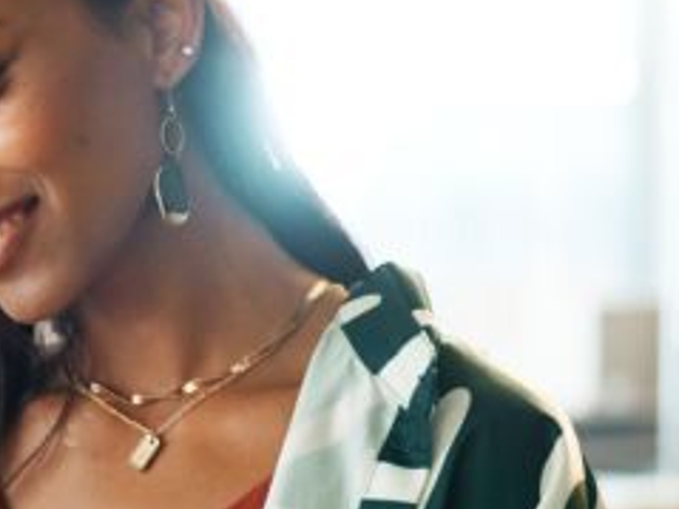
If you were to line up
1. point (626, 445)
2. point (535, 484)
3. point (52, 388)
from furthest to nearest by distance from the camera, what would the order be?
point (626, 445), point (52, 388), point (535, 484)

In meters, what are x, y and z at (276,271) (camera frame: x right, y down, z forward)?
(-0.04, 0.01, 1.53)

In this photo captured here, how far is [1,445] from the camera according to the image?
1552 mm

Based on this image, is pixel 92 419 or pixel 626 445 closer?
pixel 92 419

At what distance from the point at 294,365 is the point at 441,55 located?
615 cm

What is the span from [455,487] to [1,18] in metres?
0.39

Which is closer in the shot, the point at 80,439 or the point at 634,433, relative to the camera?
the point at 80,439

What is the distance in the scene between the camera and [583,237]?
798cm

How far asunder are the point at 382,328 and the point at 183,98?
0.21 meters

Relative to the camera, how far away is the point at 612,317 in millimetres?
7557

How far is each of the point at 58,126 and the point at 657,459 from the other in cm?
592

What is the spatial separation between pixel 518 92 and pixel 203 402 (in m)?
6.37

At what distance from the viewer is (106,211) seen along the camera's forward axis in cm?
140

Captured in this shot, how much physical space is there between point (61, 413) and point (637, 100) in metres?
6.66

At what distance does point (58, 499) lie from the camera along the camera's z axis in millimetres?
1494

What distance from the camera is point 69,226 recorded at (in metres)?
1.38

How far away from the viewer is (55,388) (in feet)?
5.16

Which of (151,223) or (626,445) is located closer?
(151,223)

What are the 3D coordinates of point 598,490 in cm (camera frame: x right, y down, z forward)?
(15, 14, 137)

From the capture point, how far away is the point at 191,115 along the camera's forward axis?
1.51 meters

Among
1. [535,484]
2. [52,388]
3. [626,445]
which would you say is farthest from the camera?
[626,445]

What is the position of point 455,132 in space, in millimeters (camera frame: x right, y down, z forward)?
(386, -406, 7659)

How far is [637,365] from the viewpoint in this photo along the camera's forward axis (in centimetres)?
757
